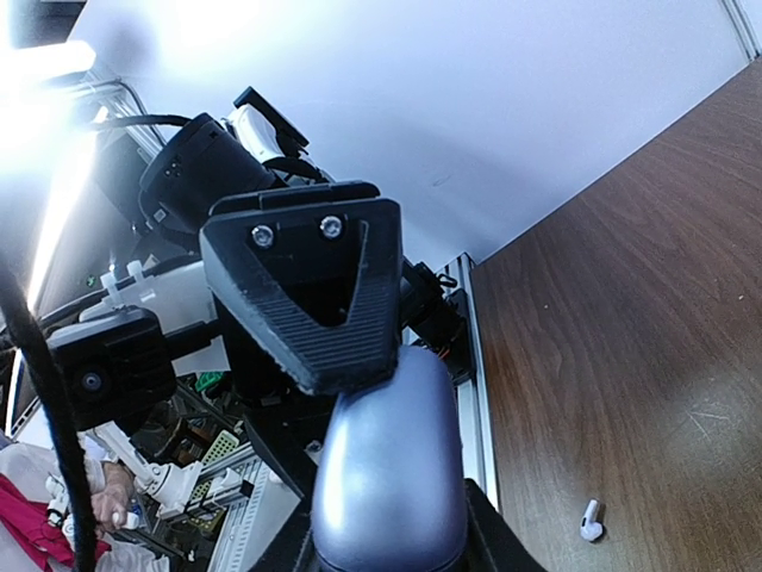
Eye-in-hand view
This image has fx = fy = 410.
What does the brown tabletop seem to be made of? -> Wood or wood laminate
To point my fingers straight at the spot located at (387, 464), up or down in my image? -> up
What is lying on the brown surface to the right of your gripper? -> A small wireless earbud is lying on the brown surface.
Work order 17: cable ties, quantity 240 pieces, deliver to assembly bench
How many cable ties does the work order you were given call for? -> 240 pieces
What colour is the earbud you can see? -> The earbud is white.
